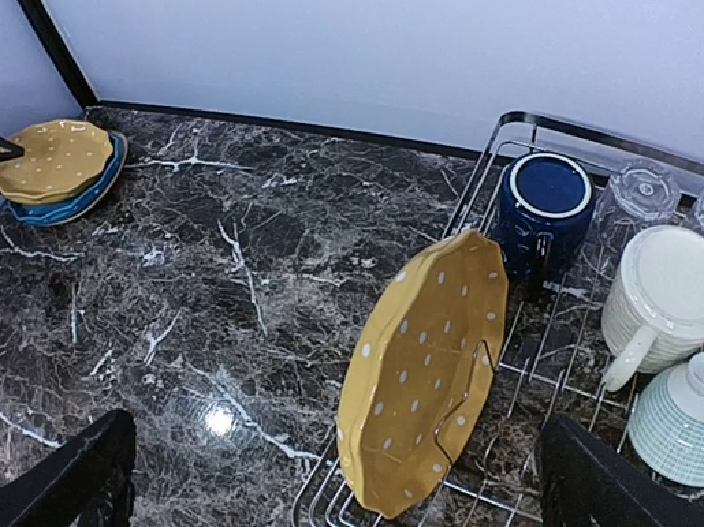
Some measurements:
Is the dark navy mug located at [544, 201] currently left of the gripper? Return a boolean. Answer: False
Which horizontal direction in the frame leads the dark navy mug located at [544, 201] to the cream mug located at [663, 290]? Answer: right
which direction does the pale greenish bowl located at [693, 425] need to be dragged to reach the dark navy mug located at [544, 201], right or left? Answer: left
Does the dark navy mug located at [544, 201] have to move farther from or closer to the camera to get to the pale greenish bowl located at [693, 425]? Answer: closer
